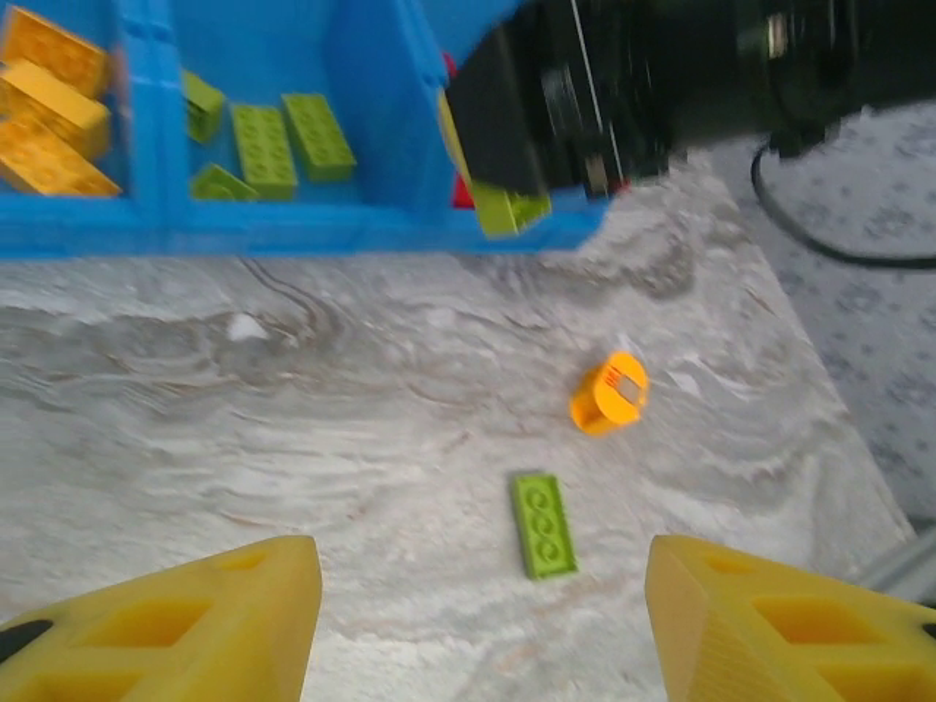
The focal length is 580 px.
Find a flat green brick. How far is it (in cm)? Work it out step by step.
Location: (541, 524)
Endpoints: (532, 473), (552, 576)
Apparent span = sqrt((552 - 532)**2 + (576 - 473)**2) = 105 px
True span ~ 6.5 cm
Depth = focal length * true span / apparent span = 580 * 6.5 / 105 = 35.9 cm
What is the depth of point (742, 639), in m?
0.061
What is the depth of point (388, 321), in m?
0.390
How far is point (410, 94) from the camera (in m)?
0.348
